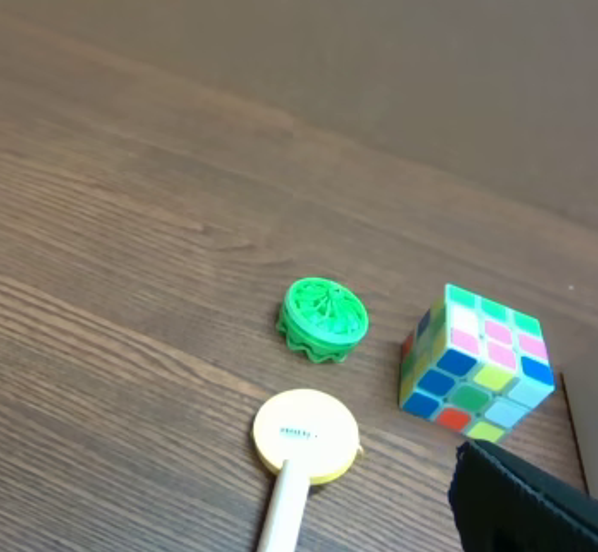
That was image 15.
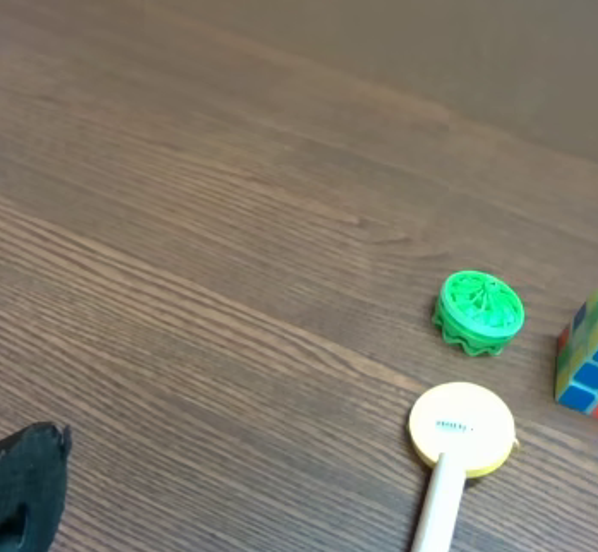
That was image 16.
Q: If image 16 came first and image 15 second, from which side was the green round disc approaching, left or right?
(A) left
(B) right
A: B
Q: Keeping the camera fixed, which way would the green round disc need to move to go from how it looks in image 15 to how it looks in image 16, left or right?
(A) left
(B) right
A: B
